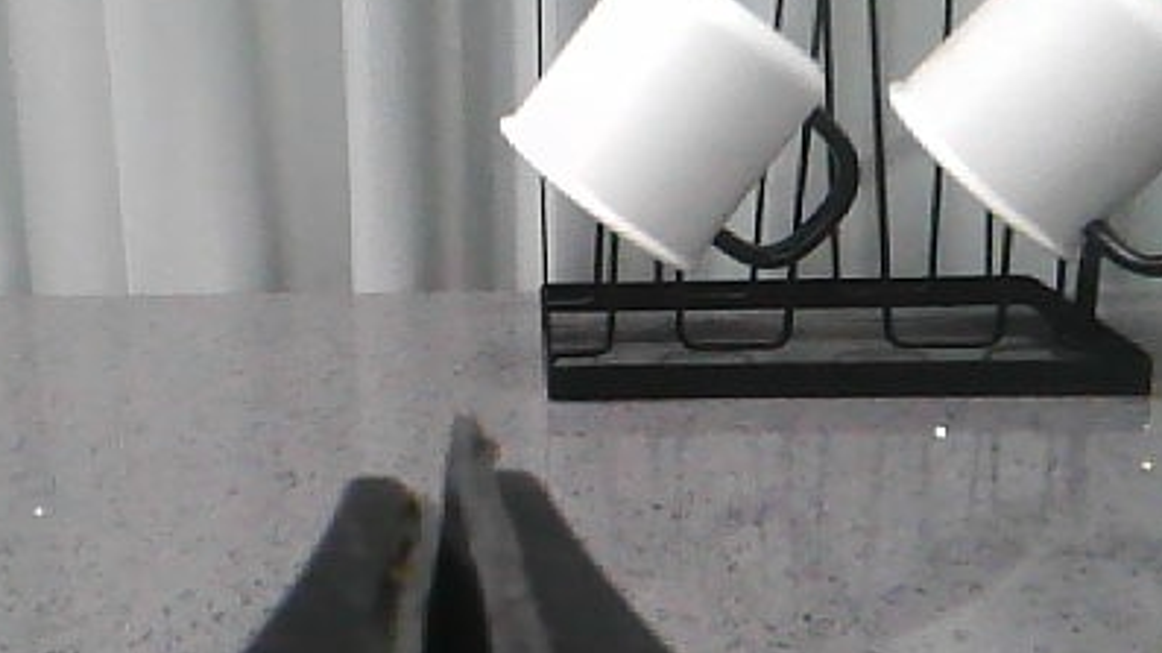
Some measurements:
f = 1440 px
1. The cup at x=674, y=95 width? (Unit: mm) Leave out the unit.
88
